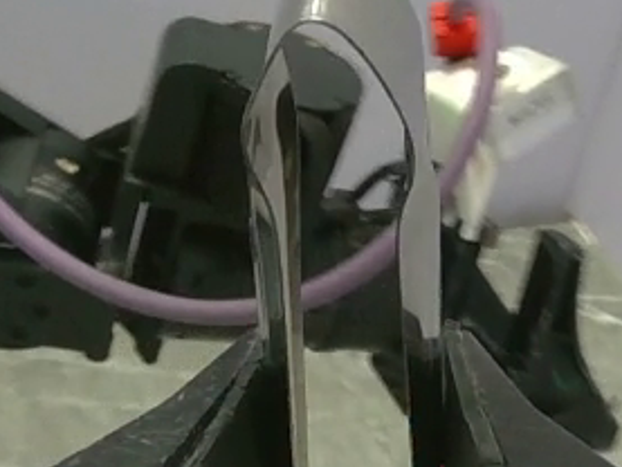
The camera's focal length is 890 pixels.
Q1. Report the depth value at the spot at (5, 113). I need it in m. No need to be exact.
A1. 0.33 m

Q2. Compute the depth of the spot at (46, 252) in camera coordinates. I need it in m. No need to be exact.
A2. 0.27 m

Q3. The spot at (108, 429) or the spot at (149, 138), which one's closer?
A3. The spot at (149, 138)

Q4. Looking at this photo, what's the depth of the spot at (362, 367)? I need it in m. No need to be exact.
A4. 0.68 m

